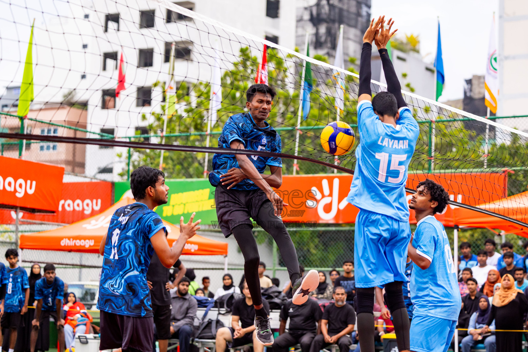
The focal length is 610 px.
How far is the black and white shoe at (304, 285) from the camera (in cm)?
509.8
